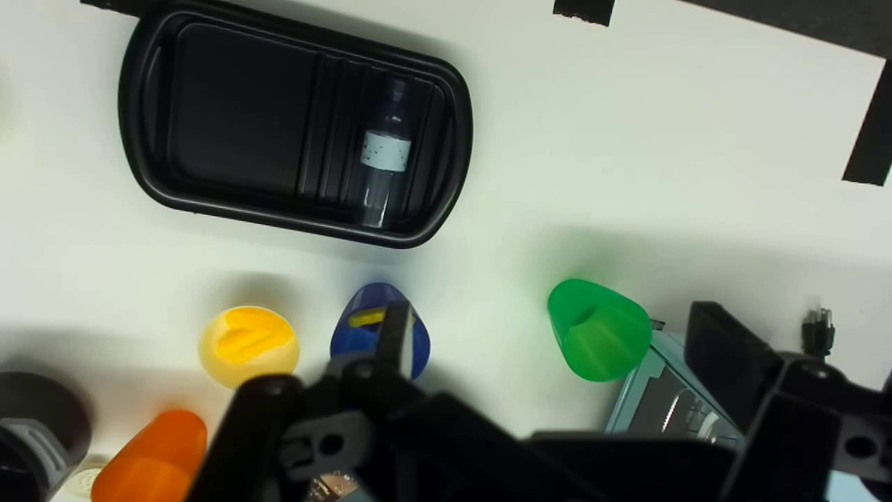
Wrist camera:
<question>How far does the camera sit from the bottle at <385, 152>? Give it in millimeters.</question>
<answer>389</answer>
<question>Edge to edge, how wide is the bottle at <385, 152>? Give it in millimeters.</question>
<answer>35</answer>
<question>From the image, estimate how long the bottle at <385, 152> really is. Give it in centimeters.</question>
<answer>11.8</answer>
